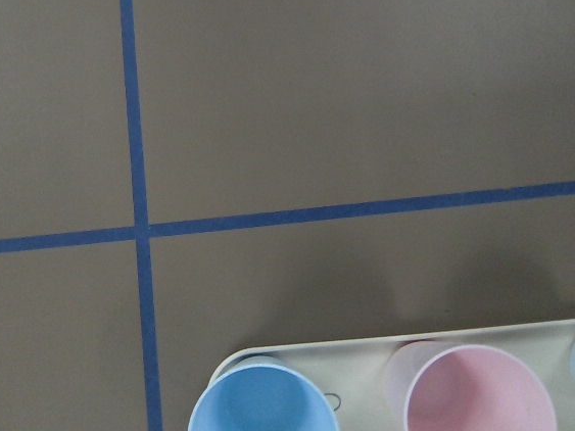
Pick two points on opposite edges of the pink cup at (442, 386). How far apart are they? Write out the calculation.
Real span ≈ 8.8 cm
Opposite edges: (385, 386), (543, 386)
Apparent span = 543 − 385 = 158 px
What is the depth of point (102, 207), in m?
0.346
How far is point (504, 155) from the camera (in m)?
0.348
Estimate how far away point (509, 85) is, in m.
0.358
